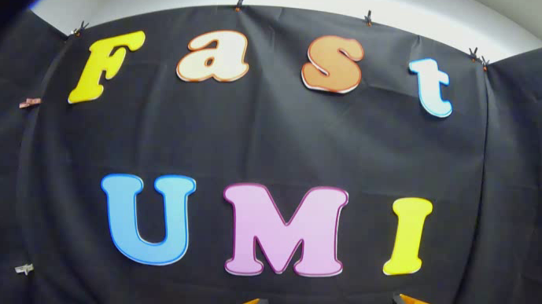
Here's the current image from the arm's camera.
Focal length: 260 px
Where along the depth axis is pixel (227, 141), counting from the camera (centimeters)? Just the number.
80
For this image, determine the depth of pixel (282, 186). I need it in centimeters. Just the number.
78
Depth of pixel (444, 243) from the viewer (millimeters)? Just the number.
744
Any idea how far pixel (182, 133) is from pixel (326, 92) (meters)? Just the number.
0.49
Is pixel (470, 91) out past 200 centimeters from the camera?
No.
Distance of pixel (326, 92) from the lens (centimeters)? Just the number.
84
